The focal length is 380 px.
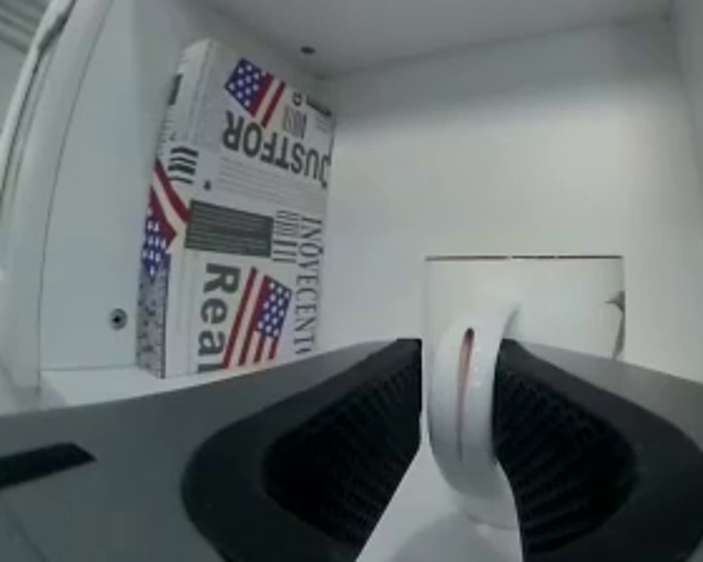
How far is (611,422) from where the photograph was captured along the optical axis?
0.200 feet

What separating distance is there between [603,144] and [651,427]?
0.881 feet

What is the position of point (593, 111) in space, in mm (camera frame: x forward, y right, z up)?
(242, 193, 128)

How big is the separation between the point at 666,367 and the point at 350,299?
0.283 metres

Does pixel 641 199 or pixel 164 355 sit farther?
pixel 164 355

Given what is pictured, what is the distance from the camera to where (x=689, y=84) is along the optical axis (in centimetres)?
17.8

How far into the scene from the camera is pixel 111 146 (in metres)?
0.264

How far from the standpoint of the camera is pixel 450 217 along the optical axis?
1.073 ft

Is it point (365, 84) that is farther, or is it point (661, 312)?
point (365, 84)

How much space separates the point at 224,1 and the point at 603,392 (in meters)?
0.379

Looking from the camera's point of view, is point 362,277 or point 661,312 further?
point 362,277

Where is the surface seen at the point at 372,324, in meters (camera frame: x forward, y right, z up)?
(0.380, 0.020, -0.042)

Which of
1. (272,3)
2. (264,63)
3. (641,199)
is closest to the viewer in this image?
(641,199)

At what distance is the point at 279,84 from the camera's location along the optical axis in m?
0.334

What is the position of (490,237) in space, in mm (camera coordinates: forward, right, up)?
(306, 115, 33)

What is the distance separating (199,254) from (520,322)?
0.834 ft

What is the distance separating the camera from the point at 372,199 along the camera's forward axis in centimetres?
37.5

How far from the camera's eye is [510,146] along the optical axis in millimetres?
288

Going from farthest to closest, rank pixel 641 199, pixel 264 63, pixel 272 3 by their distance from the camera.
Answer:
pixel 264 63 → pixel 272 3 → pixel 641 199

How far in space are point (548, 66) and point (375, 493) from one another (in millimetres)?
327

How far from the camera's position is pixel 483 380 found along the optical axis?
0.334 ft

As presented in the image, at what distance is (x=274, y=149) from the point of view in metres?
0.343

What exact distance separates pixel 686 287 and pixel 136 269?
40.7cm
